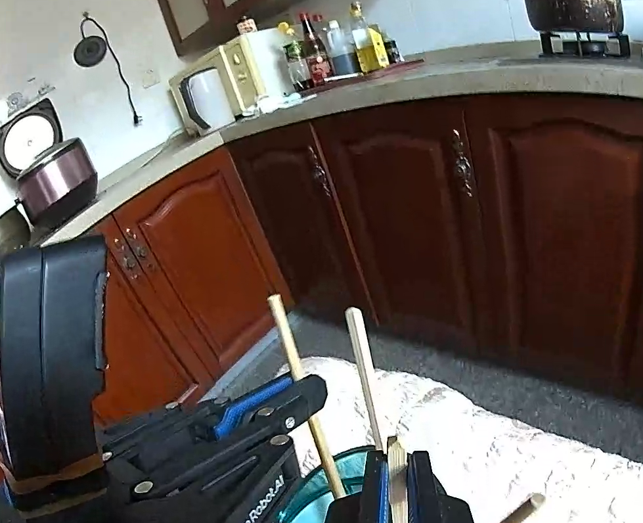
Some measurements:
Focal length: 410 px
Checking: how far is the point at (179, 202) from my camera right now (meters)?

1.18 meters

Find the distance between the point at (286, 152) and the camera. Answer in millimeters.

1115 millimeters

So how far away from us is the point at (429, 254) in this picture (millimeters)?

981 millimeters

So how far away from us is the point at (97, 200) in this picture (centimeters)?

105 centimeters

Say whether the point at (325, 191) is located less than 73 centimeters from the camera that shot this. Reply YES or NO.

NO

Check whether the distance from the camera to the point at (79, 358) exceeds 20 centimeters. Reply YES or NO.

NO

